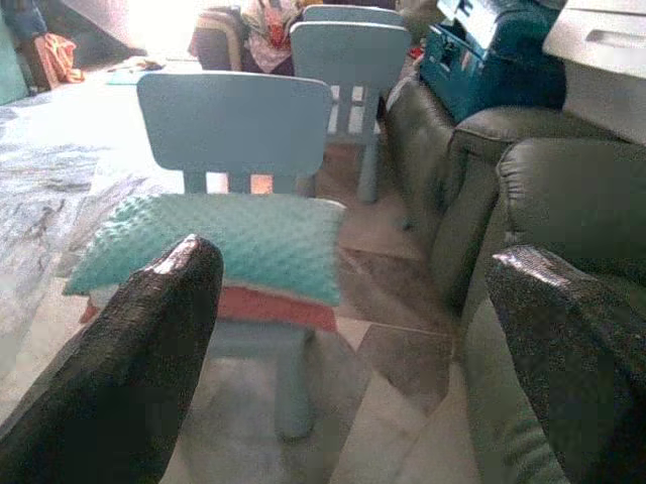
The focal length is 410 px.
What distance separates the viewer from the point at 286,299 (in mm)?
688

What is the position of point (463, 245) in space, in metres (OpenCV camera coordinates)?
(0.341, 0.027, 0.997)

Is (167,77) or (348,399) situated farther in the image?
(348,399)

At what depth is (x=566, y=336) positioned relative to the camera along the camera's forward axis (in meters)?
0.07

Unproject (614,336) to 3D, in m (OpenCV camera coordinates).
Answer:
(0.045, 0.016, 0.063)

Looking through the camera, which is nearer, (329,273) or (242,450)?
(329,273)

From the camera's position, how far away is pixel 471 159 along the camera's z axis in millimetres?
960

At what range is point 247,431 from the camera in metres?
0.90

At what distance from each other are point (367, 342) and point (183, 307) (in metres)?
1.08

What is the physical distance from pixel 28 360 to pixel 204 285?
47.36 inches

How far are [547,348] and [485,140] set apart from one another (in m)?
0.87

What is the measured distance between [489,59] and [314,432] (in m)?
0.95

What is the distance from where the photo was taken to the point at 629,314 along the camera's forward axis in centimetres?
6.7

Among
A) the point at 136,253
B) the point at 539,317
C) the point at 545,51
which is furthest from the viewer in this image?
the point at 545,51

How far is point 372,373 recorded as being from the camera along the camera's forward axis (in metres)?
1.03

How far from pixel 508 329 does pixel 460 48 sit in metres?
1.22

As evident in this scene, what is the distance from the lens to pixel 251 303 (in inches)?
27.50

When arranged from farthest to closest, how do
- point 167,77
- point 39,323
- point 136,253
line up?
point 39,323
point 167,77
point 136,253

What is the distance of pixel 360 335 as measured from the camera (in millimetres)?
1128

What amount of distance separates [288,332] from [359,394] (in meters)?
0.36

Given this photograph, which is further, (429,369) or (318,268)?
(429,369)

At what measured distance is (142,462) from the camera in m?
0.07

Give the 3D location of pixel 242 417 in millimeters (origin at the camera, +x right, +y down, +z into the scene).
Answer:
(-186, 418, 922)
